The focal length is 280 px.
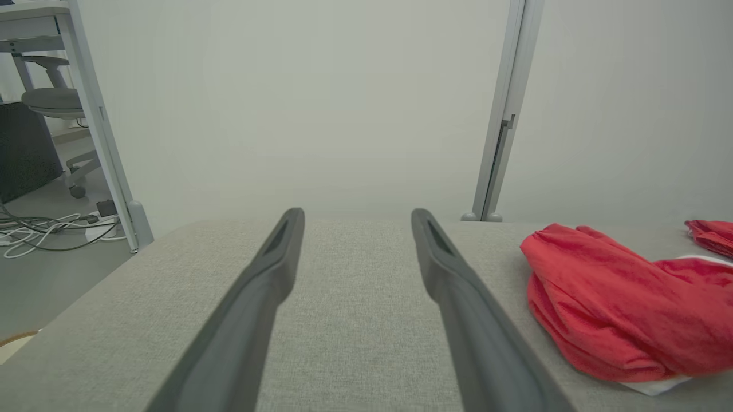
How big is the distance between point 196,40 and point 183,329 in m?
0.646

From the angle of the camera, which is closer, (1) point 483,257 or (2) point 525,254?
(2) point 525,254

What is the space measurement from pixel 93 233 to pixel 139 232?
1.816 ft

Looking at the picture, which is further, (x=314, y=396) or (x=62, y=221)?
(x=62, y=221)

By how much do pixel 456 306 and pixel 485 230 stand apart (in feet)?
1.327

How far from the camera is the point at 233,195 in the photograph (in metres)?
0.787

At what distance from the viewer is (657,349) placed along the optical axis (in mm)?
188

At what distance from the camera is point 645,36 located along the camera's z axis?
22.47 inches

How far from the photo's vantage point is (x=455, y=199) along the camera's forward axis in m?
0.757

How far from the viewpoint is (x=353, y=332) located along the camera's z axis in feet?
0.834

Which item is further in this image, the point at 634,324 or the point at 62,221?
the point at 62,221

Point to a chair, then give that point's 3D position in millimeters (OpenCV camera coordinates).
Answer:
(57, 109), at (-1457, -418, 1224)

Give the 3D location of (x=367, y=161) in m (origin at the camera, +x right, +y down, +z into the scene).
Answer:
(0.001, -0.096, 0.723)

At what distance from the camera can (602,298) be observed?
220 millimetres

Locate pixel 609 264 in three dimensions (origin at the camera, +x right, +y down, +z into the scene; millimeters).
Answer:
(220, 60, 247)

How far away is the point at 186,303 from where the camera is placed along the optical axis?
11.44 inches

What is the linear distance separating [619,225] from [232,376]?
3.359 ft

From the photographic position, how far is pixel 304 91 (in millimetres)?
660
